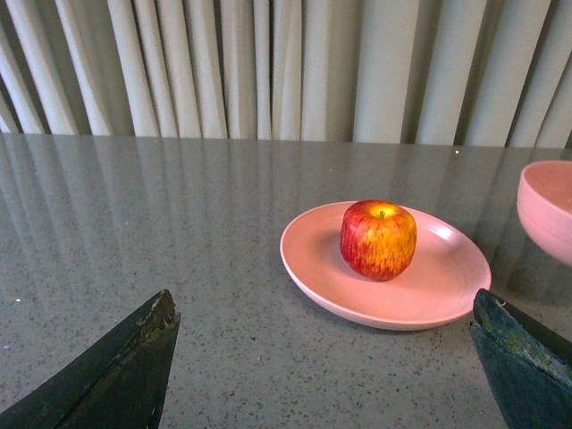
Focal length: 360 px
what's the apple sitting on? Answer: a pink plate
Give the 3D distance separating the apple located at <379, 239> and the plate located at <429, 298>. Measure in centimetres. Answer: 7.4 centimetres
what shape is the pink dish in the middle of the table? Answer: It's round with a shallow curved rim.
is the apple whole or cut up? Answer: The apple is whole.
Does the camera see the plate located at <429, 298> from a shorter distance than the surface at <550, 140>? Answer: yes
